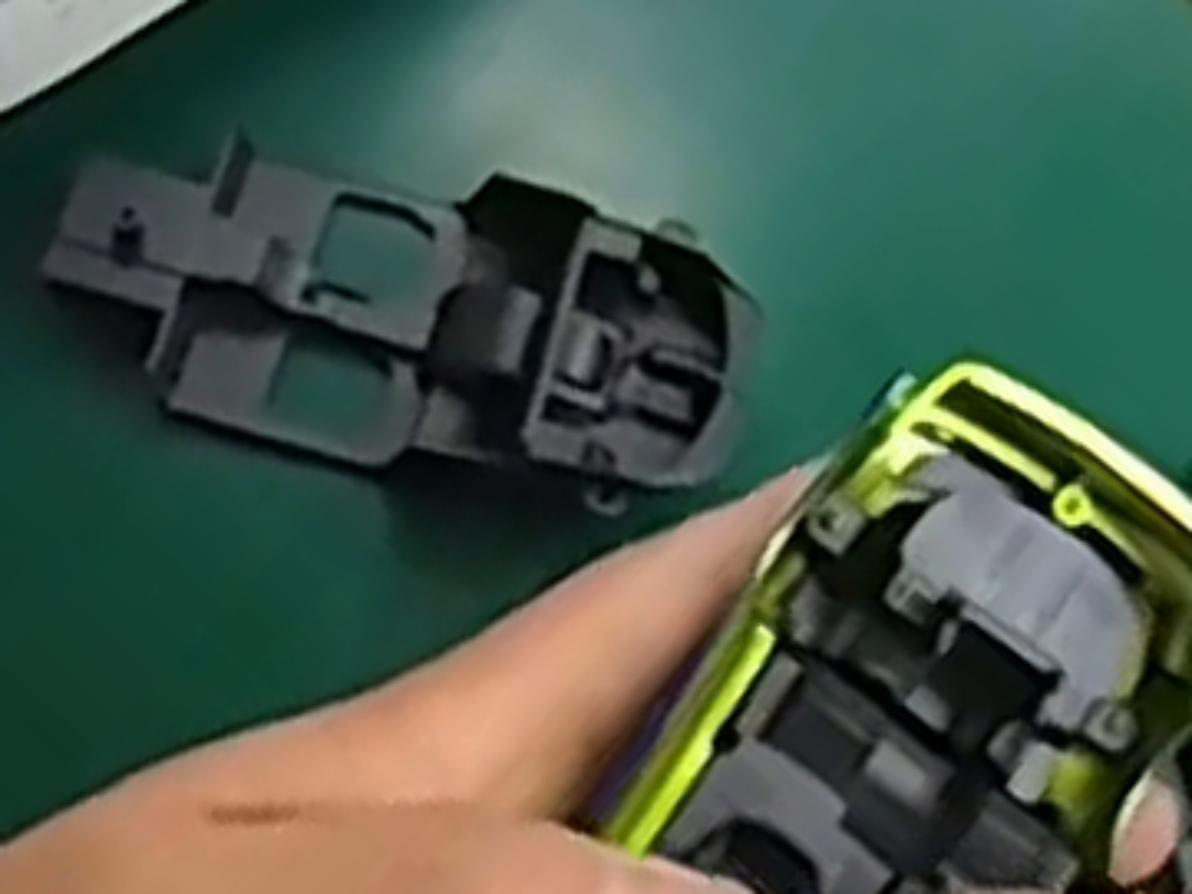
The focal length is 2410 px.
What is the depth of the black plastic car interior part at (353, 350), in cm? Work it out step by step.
Opposite edges: (41, 272), (743, 368)
Actual span: about 10.4 cm
Span in pixels = sqrt((743 - 41)^2 + (368 - 272)^2) = 709 px
Depth = focal length * actual span / span in pixels = 2410 * 10.4 / 709 = 35.4 cm
